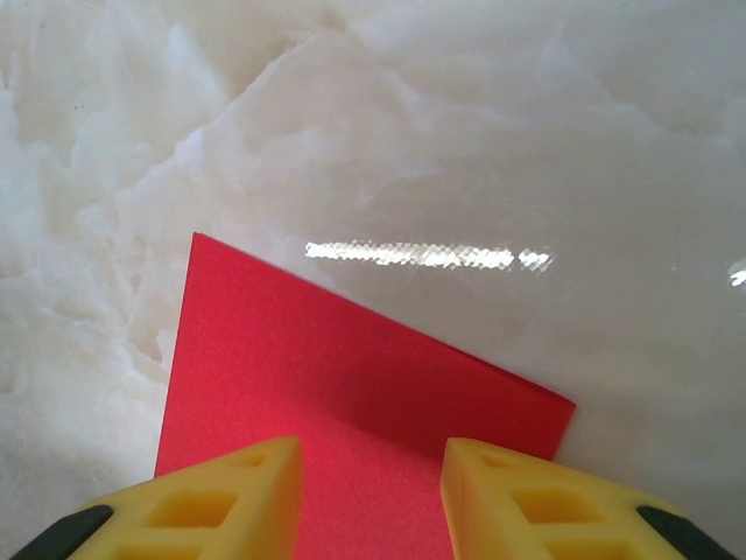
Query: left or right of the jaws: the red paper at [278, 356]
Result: left
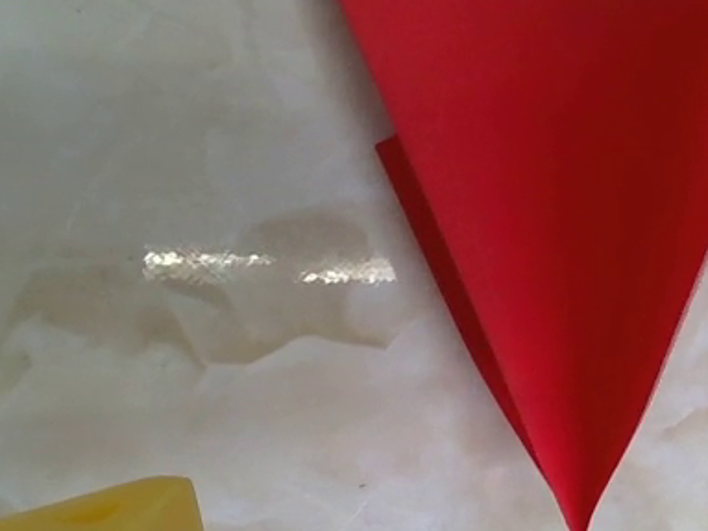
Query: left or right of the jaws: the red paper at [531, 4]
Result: right
